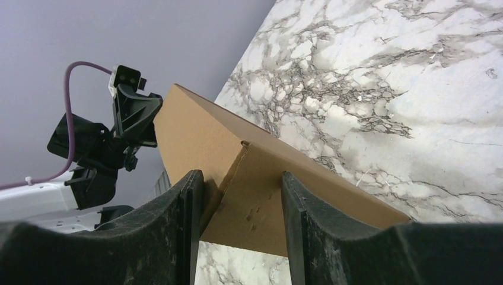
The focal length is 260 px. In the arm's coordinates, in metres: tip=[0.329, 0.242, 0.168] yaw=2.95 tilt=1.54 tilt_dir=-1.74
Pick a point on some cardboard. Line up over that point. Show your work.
Cardboard: pixel (210, 142)
Going straight down, the gripper lands at: (244, 176)
Error right in the image ≈ -0.018 m
Error up in the image ≈ 0.029 m
Image right, in the arm's axes = (cos(yaw), sin(yaw)) = (cos(2.95), sin(2.95)) = (-0.982, 0.190)
Image up, in the arm's axes = (-sin(yaw), cos(yaw)) = (-0.190, -0.982)
Move = error right × image right + error up × image up = -0.018 × (-0.982, 0.190) + 0.029 × (-0.190, -0.982) = (0.012, -0.032) m
New position = tip + move = (0.329, 0.242) + (0.012, -0.032) = (0.341, 0.210) m
Distance to move = √(0.012² + (-0.032)²) = 0.034 m
Lined up already (within 0.02 m)? 0.034 ≥ 0.02, so no
